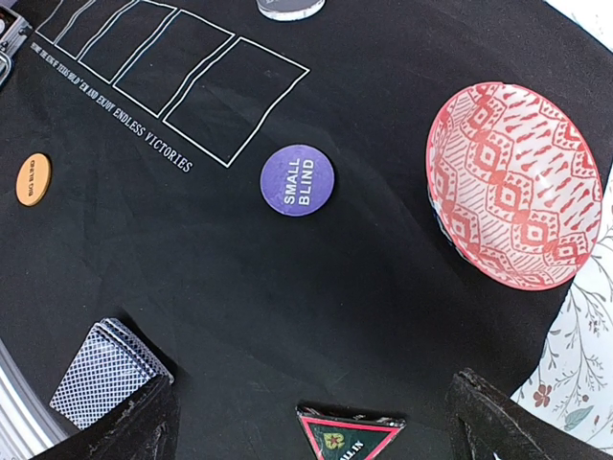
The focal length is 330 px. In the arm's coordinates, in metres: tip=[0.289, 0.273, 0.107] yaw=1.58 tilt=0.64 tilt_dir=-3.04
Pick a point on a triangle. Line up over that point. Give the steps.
Triangle: at (350, 436)
Where the gripper would land: (322, 345)
Gap right in the image ≈ 0.015 m
Gap up in the image ≈ -0.058 m
Image right, in the arm's axes = (cos(yaw), sin(yaw)) = (cos(1.58), sin(1.58)) = (-0.009, 1.000)
Image up, in the arm's axes = (-sin(yaw), cos(yaw)) = (-1.000, -0.009)
Move = gap right × image right + gap up × image up = 0.015 × (-0.009, 1.000) + (-0.058) × (-1.000, -0.009) = (0.058, 0.016) m
New position = tip + move = (0.289, 0.273) + (0.058, 0.016) = (0.347, 0.289) m
Length of the move = √(0.058² + 0.016²) = 0.060 m
Lined up already (within 0.02 m)? 0.060 ≥ 0.02, so no
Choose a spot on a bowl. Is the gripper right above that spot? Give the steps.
Bowl: at (517, 187)
Where the gripper would land: (322, 345)
Gap right in the image ≈ 0.133 m
Gap up in the image ≈ 0.093 m
Image right, in the arm's axes = (cos(yaw), sin(yaw)) = (cos(1.58), sin(1.58)) = (-0.009, 1.000)
Image up, in the arm's axes = (-sin(yaw), cos(yaw)) = (-1.000, -0.009)
Move = gap right × image right + gap up × image up = 0.133 × (-0.009, 1.000) + 0.093 × (-1.000, -0.009) = (-0.094, 0.132) m
New position = tip + move = (0.289, 0.273) + (-0.094, 0.132) = (0.195, 0.405) m
Length of the move = √((-0.094)² + 0.132²) = 0.162 m
Lined up (within 0.02 m)? 0.162 ≥ 0.02, so no
